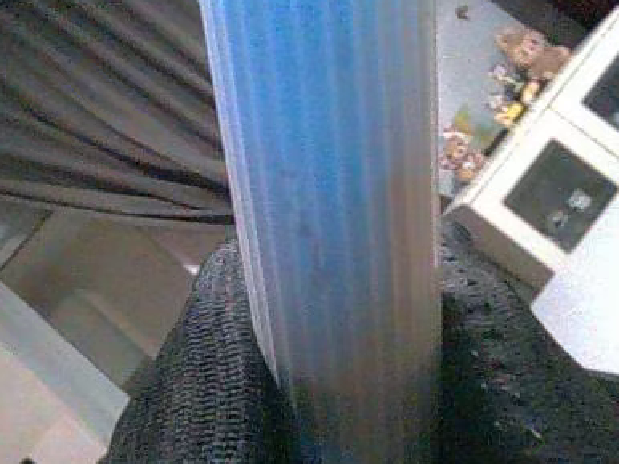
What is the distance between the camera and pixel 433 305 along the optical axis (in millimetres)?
66

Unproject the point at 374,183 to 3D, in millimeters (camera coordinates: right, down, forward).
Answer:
(6, -4, 60)

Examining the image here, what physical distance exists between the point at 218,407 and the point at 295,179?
0.074 feet

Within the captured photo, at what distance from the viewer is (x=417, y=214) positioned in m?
0.063

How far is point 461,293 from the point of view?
7.5cm

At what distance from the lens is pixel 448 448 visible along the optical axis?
72 millimetres

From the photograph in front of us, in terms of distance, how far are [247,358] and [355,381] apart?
0.011 metres

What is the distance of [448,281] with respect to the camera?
0.077 metres

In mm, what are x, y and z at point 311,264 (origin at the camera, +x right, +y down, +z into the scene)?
(0, 3, 62)

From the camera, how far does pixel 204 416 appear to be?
0.199 ft

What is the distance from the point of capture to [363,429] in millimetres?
68

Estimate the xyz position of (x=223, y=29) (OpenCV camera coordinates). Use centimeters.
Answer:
(-0.8, -1.9, 6.0)

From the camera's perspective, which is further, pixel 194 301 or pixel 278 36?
pixel 194 301

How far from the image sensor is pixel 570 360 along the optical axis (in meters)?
0.073

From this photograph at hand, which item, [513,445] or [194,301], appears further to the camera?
[194,301]

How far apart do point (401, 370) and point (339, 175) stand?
0.020 meters

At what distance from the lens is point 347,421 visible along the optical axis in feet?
0.223

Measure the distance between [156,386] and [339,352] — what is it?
0.019 m
